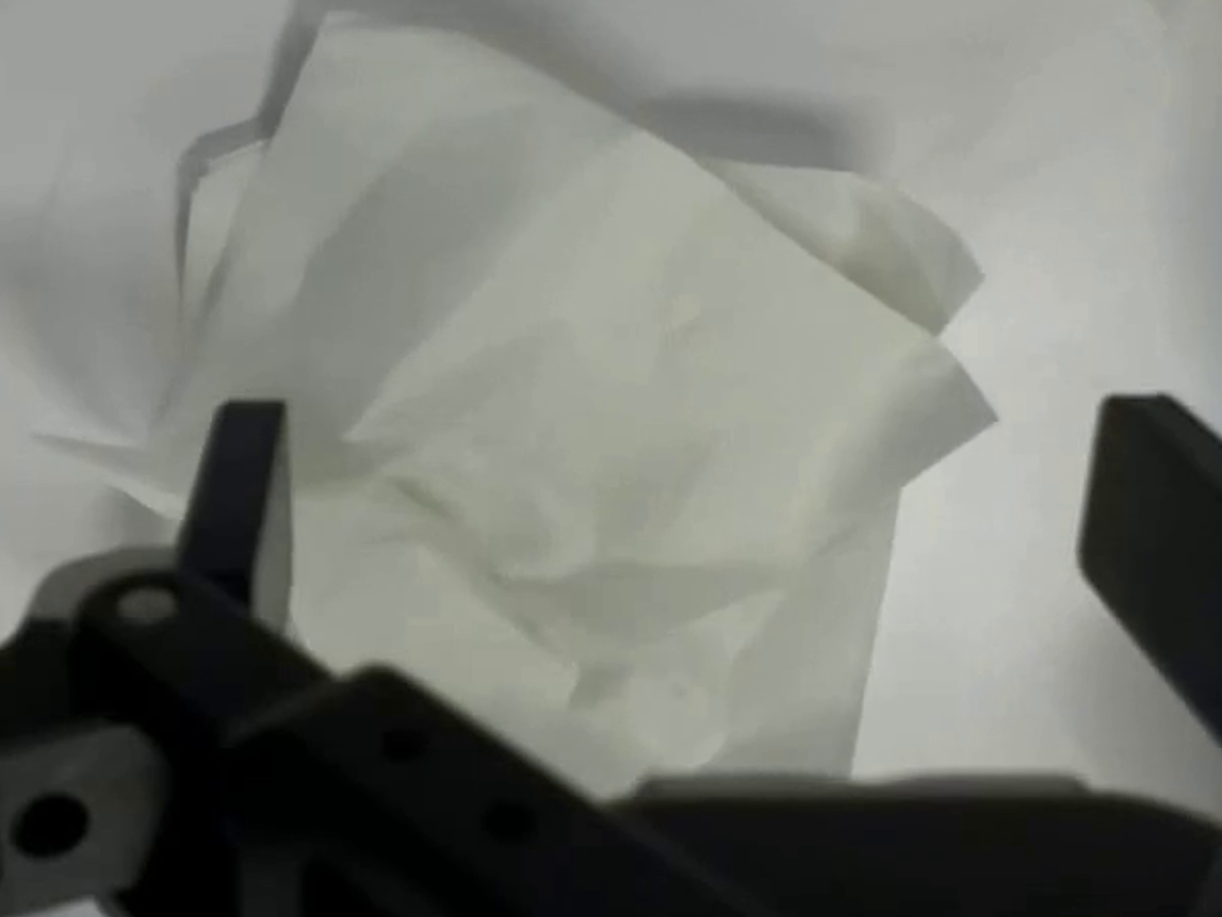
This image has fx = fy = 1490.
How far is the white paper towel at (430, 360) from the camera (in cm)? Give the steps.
True span ≈ 13.5 cm
Opposite edges: (184, 259), (884, 548)
Span in the image = √((884 - 184)² + (548 - 259)²) = 757 px
Depth = focal length · true span / span in the image = 1490 · 13.5 / 757 = 26.6 cm
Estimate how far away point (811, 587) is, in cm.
26.8
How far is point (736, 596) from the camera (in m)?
0.27
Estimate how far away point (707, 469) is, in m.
0.26
